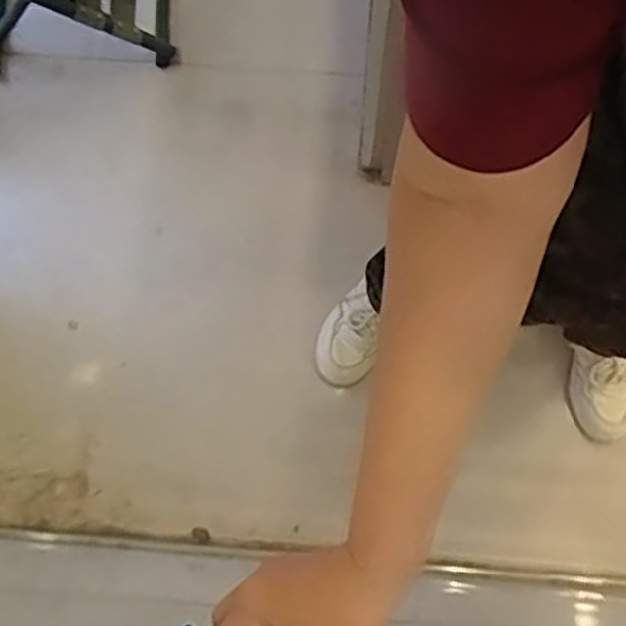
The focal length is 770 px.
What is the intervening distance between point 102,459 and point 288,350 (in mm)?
306

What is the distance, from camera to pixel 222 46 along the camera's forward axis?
4.008 ft

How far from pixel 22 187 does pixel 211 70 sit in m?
0.35

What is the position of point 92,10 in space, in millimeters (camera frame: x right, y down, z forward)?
(-325, -445, 1087)

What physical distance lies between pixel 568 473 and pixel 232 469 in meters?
0.47

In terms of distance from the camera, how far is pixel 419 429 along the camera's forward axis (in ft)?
1.30

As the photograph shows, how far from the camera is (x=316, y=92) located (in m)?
1.18

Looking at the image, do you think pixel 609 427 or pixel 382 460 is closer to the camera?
pixel 382 460

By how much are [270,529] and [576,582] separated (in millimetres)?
417

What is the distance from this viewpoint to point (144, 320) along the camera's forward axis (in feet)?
3.81

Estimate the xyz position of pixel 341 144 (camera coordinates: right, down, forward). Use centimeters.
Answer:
(4.5, -26.6, 118.3)

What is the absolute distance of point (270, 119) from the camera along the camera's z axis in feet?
3.87

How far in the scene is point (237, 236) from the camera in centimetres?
117.9

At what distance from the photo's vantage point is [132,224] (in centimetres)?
115.8

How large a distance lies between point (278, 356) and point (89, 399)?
28.1 centimetres

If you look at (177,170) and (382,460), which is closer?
(382,460)

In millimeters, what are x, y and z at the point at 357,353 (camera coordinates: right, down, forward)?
(62, 54, 1091)

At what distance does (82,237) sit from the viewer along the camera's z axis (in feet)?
3.79

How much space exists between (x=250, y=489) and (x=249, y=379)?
0.15 meters

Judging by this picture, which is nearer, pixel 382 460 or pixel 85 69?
pixel 382 460

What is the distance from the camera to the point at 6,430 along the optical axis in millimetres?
1139
